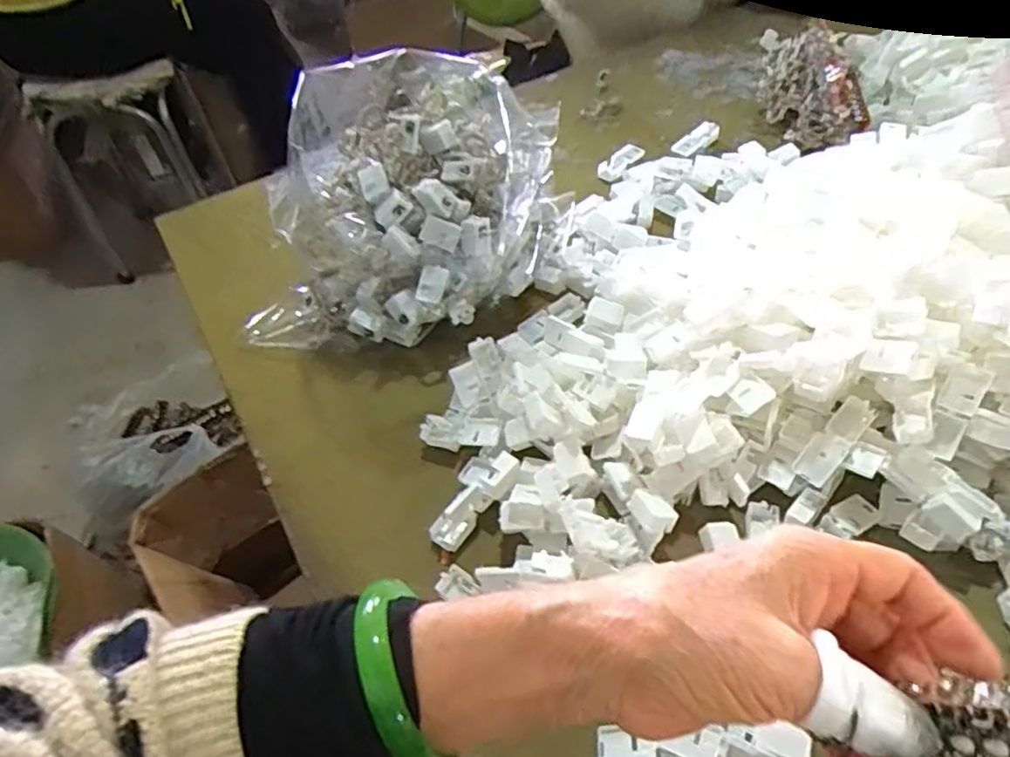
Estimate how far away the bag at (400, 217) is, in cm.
51.2
